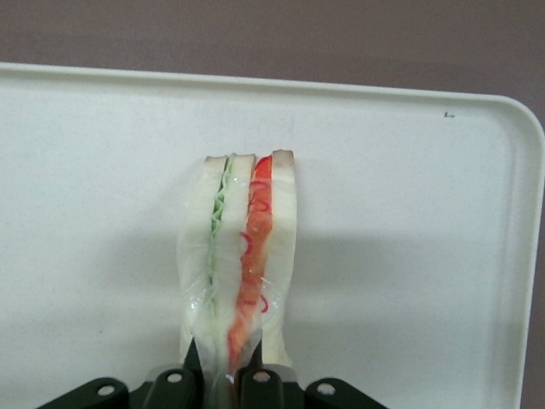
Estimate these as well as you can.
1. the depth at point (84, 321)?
20.3 cm.
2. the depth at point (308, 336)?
21.9 cm.
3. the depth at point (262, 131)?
21.2 cm.
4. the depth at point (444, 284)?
23.0 cm.
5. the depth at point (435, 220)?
22.8 cm.
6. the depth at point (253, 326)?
13.2 cm.
